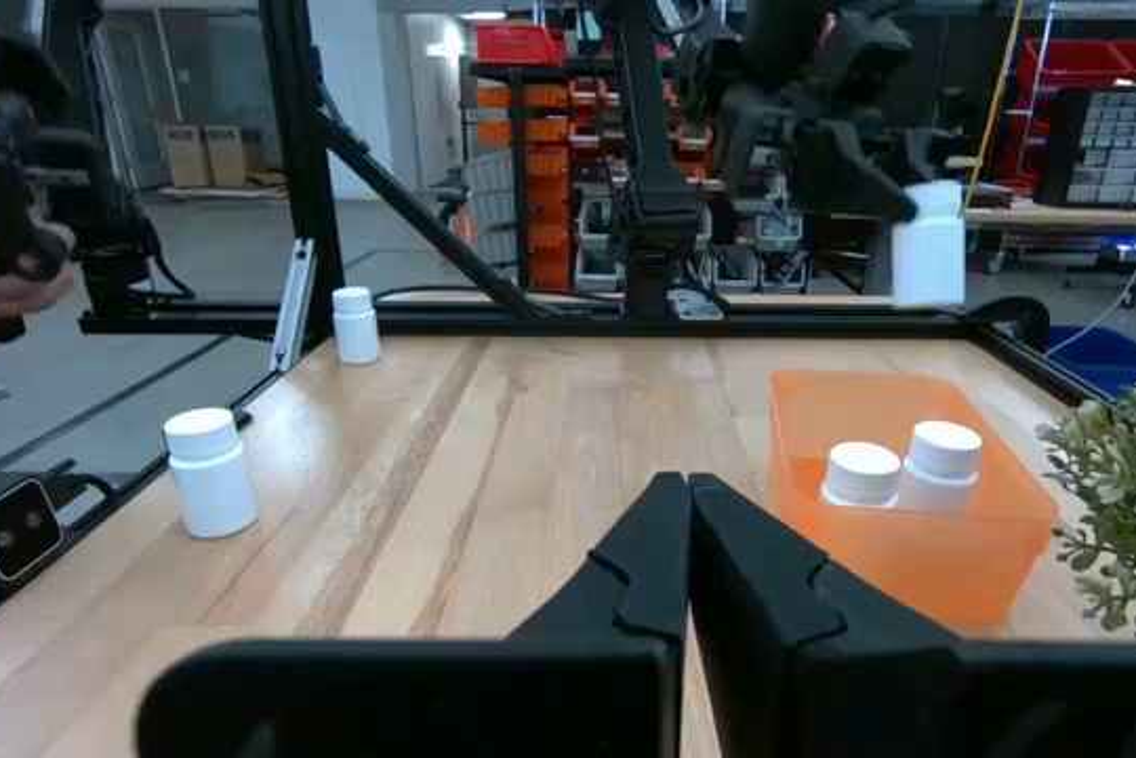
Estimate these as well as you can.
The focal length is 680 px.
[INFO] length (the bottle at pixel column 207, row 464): 7 centimetres.
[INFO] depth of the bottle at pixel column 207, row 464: 37 centimetres.
